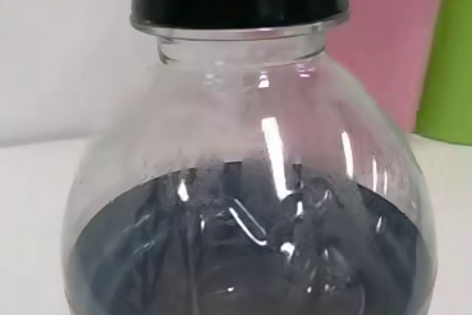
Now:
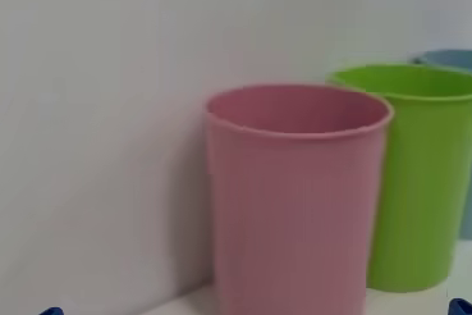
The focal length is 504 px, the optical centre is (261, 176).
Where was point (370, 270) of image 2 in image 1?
[427, 118]
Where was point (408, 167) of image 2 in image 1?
out of view
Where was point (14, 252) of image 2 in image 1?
[106, 28]
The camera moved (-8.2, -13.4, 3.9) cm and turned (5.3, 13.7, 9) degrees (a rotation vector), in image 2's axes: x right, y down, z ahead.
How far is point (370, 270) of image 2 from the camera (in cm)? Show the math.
In image 1: (427, 118)
Lens distortion: small
With the camera's turn undone = (427, 118) rotated by (-5.3, -13.7, -9) degrees = (294, 152)
Parallax in y = 152 − 270 = -118 px
Pixels from centre = 152 − 176 = -24 px
Depth = (focal length × move down − pixels from centre × move ahead) ÷ parallax = (504 × (-13.4) − (-24) × 3.9) ÷ (-118) = (-6753.6 − (-93.6)) ÷ (-118) = -6660 ÷ (-118) = 56.4 cm
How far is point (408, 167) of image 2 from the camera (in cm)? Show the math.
In image 1: out of view, so can't triangulate
Depth by eye ≈ 50.0 cm
